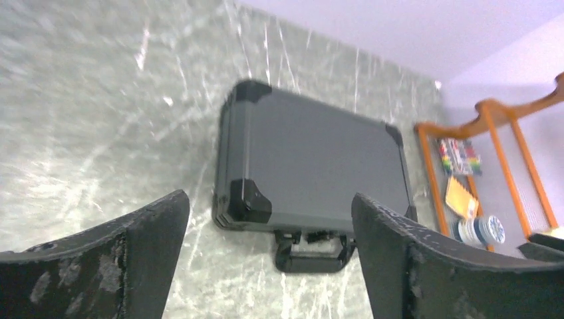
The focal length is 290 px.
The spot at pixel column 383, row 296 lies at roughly 10.2 cm from the camera.
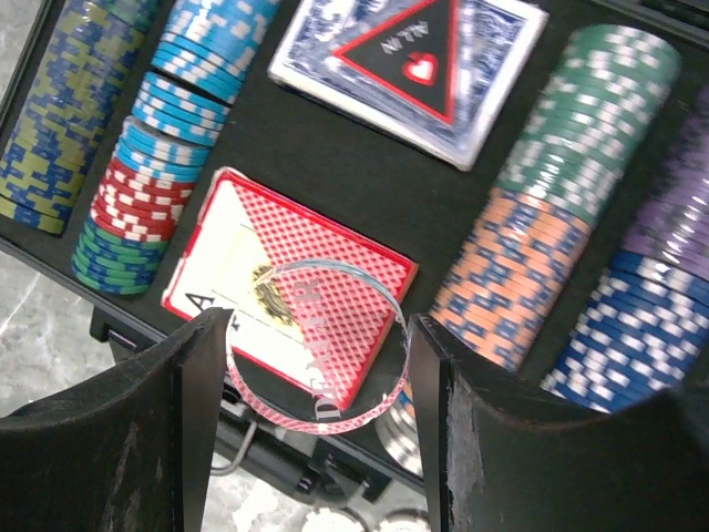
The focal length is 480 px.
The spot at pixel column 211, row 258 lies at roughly 19.9 cm from the camera.
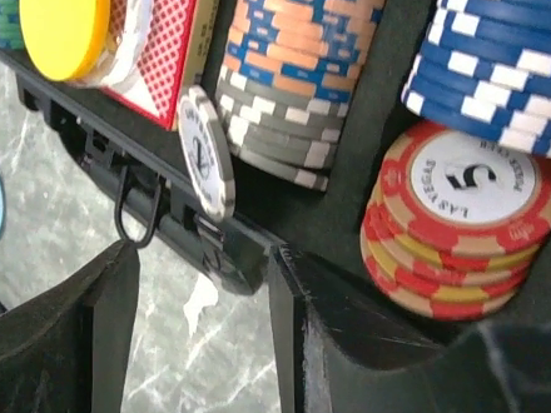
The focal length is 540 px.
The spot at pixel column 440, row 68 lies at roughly 10.7 cm from the camera.
